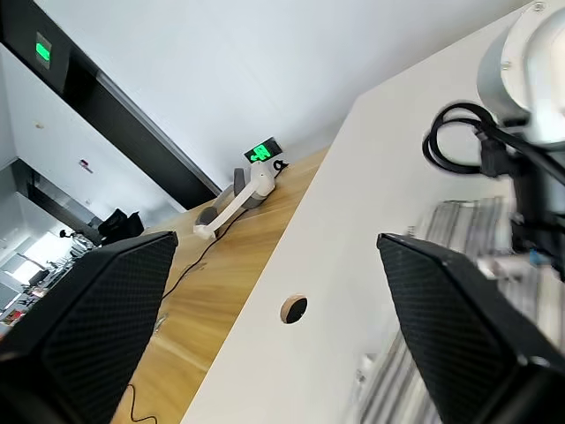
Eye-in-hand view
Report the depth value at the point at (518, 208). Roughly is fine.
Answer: About 19 centimetres.
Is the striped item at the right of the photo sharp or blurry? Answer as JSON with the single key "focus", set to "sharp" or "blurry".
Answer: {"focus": "blurry"}
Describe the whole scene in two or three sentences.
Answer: A tilted view between two black, ridged gripper fingers shows a white tabletop with a round hole in it, with a blurry striped item and a white-and-black device with looped cables at the right. Beyond it is a yellowish-brown surface holding a white and grey device, near a black display with glowing green digits. Pale walls, a dark frame and a cluttered, brighter area fill the background.
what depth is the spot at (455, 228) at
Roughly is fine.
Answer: About 29 centimetres.
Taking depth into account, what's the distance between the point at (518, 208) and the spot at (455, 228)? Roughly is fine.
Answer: About 11 centimetres.
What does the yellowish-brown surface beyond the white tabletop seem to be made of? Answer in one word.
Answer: Wood
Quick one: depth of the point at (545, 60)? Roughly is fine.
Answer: About 14 centimetres.
